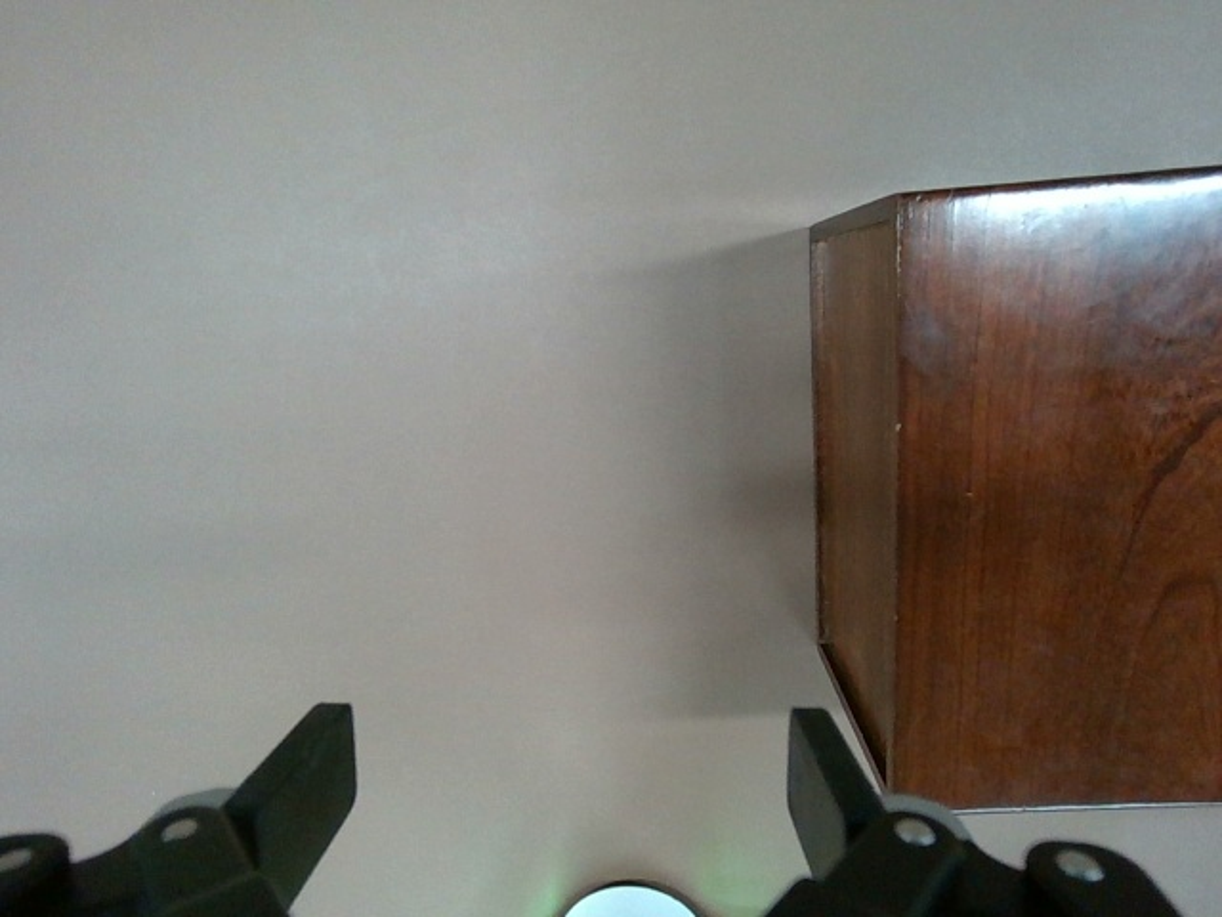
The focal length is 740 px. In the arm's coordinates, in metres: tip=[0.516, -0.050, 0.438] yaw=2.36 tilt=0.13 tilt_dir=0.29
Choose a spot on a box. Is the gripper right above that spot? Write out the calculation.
Box: pixel (1033, 499)
Where the gripper would land: (637, 434)
Offset right in the picture ≈ 0.213 m
Offset up in the picture ≈ -0.003 m
Picture right, in the arm's axes = (cos(yaw), sin(yaw)) = (cos(2.36), sin(2.36)) = (-0.710, 0.704)
Picture up, in the arm's axes = (-sin(yaw), cos(yaw)) = (-0.704, -0.710)
Move = offset right × picture right + offset up × picture up = 0.213 × (-0.710, 0.704) + (-0.003) × (-0.704, -0.710) = (-0.149, 0.152) m
New position = tip + move = (0.516, -0.050) + (-0.149, 0.152) = (0.367, 0.102) m
Distance to move = √((-0.149)² + 0.152²) = 0.213 m
Lined up (within 0.02 m)? 0.213 ≥ 0.02, so no
